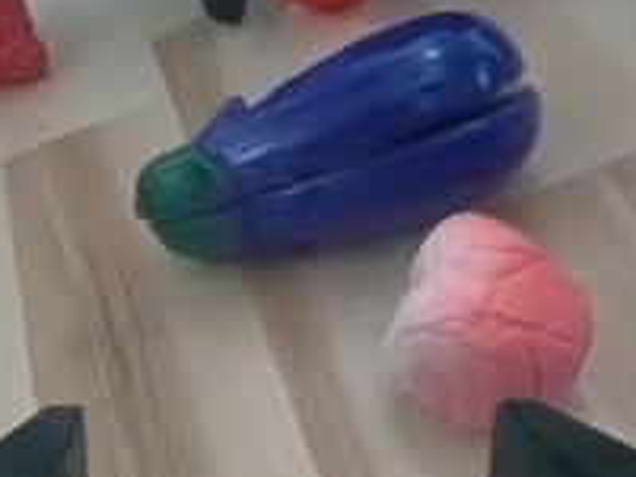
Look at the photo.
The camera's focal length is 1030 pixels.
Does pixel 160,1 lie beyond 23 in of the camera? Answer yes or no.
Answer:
No
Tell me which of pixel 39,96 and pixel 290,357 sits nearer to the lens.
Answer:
pixel 290,357
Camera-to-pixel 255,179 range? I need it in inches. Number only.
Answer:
7.1
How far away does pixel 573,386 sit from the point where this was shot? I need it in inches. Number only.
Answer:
6.4
